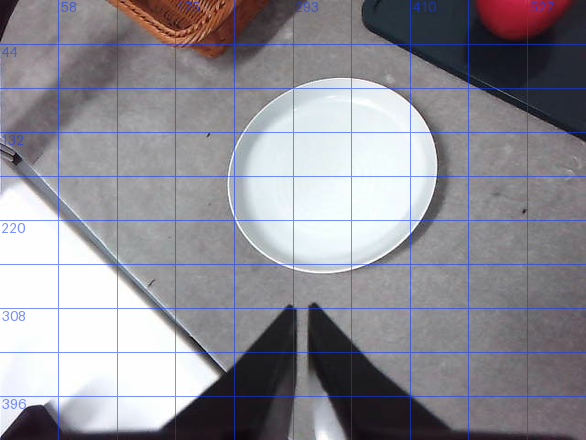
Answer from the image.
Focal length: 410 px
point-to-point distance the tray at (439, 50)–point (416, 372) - 11 inches
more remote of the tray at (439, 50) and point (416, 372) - the tray at (439, 50)
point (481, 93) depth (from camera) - 15 inches
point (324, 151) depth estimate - 15 inches
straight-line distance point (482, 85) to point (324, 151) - 6 inches
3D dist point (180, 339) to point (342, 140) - 9 inches
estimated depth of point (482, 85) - 14 inches
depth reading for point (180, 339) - 14 inches
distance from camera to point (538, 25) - 13 inches
